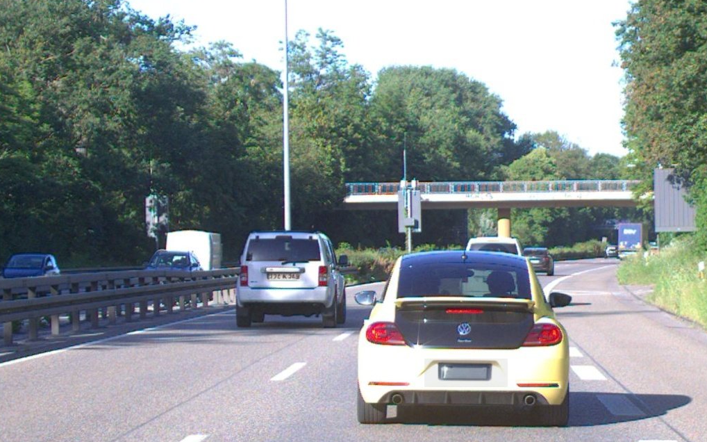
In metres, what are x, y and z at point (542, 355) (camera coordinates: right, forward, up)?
(1.47, 18.40, -1.03)

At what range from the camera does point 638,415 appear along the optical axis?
2112 centimetres

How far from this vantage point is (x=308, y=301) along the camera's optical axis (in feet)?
141

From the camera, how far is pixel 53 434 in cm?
1846

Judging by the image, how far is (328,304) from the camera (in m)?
43.1

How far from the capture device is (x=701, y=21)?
58.7 m

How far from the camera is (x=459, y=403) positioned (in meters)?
18.4

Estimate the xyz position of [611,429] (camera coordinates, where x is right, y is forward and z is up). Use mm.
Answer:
(2125, 19493, -1703)

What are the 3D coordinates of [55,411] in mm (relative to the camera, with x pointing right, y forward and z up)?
(-2633, 21091, -1665)

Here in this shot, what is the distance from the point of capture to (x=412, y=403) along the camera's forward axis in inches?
749

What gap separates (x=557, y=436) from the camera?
18.8 metres

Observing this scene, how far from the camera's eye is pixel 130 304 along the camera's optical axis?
153 ft
